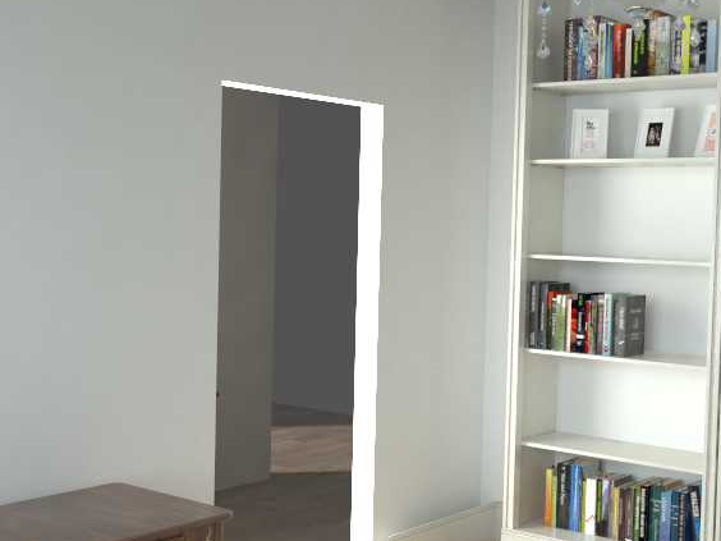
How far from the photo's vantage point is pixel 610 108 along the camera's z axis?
496cm

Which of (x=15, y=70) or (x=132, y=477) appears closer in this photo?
(x=15, y=70)

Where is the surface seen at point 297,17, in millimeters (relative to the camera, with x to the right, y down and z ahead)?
(-238, -961, 4329)

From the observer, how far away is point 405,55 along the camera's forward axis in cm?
484

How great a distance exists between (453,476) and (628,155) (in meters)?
1.68

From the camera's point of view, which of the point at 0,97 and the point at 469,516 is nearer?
the point at 0,97

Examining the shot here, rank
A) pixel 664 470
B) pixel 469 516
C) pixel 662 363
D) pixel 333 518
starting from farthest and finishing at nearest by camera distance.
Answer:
pixel 333 518 > pixel 469 516 > pixel 664 470 > pixel 662 363

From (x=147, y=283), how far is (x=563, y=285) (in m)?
1.95

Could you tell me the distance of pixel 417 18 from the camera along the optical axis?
4.89m

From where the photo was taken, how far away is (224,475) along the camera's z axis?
6382 millimetres

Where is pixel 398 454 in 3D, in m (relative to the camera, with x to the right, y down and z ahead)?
(0.17, 0.80, 4.93)

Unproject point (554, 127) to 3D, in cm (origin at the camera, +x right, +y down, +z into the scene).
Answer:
(87, -64, 503)

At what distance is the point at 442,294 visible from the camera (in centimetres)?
513

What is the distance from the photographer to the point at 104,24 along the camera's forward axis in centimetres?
367

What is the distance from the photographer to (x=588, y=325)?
473 cm

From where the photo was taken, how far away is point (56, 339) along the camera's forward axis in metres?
3.59

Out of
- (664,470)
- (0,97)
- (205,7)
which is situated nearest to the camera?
(0,97)

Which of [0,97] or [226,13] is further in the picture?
[226,13]

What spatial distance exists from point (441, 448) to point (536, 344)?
2.27 ft

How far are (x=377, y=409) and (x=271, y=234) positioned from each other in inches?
79.6

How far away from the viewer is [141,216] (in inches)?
150

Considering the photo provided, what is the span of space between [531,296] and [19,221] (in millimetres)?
2283

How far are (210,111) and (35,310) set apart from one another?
96 centimetres
